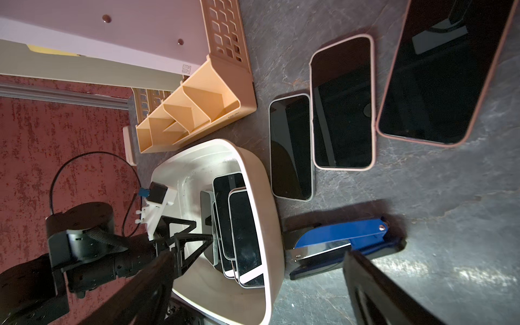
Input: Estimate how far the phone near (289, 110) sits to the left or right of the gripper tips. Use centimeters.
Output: 4.9 centimetres to the right
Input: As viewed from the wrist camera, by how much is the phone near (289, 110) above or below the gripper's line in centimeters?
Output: 2.5 centimetres up
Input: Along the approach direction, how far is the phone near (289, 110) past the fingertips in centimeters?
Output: around 22.6 centimetres
